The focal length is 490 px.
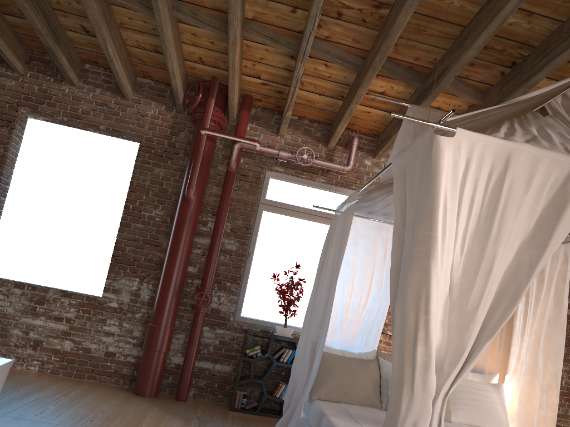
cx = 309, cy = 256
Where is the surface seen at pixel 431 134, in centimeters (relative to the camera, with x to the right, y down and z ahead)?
(56, -56, 227)

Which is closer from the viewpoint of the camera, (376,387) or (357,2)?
(357,2)

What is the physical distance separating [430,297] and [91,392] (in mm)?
3866

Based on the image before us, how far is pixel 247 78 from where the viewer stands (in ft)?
16.7

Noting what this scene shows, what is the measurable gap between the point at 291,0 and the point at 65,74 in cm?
278

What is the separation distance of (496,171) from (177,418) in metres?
3.47

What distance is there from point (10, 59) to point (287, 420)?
4.59 m

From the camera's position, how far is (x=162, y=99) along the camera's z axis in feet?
18.2

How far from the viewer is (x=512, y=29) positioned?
3655 millimetres

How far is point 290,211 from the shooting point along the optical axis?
573 cm

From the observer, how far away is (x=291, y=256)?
5711 millimetres

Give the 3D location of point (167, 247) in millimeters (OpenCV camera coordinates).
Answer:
(-1506, -93, 5199)

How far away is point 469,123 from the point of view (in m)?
2.58

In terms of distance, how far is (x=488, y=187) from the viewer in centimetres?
225

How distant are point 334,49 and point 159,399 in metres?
3.76

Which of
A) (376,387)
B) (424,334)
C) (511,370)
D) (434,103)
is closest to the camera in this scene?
(424,334)

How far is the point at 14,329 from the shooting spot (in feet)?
16.8

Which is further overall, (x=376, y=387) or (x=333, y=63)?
(x=333, y=63)

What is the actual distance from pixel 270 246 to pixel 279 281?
0.41 m

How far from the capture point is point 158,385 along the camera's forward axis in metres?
5.05

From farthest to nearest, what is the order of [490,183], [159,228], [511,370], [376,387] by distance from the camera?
[159,228], [511,370], [376,387], [490,183]

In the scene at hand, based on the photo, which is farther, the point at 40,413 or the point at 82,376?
the point at 82,376

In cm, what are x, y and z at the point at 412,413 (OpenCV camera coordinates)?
(44, 67, 210)
